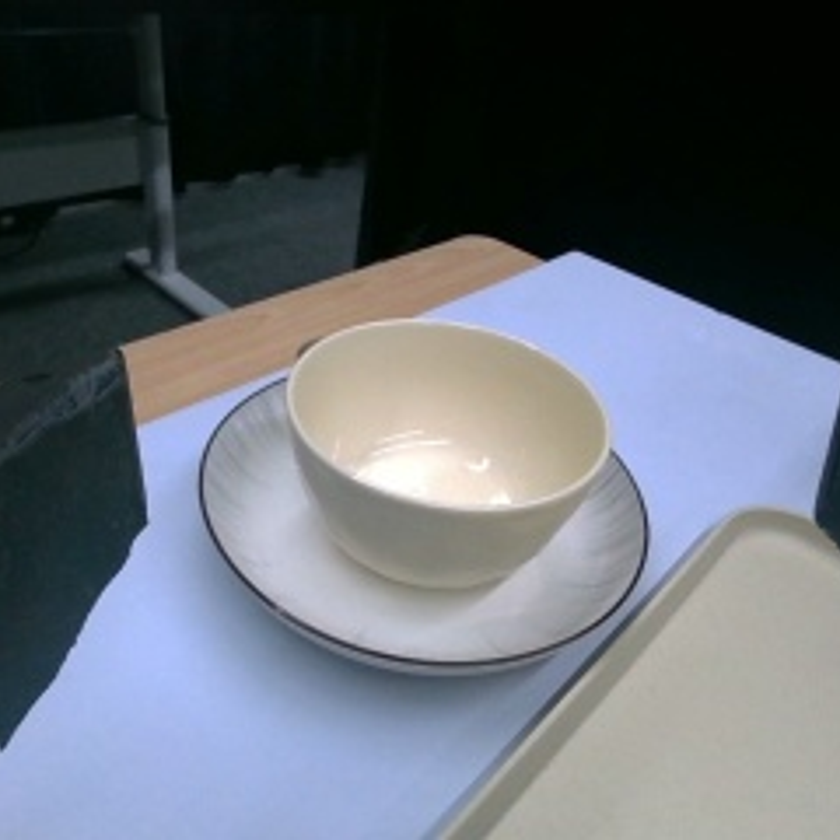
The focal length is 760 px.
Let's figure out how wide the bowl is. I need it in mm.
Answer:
113 mm, roughly.
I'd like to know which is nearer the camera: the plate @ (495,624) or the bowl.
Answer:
Pretty sure it's the plate.
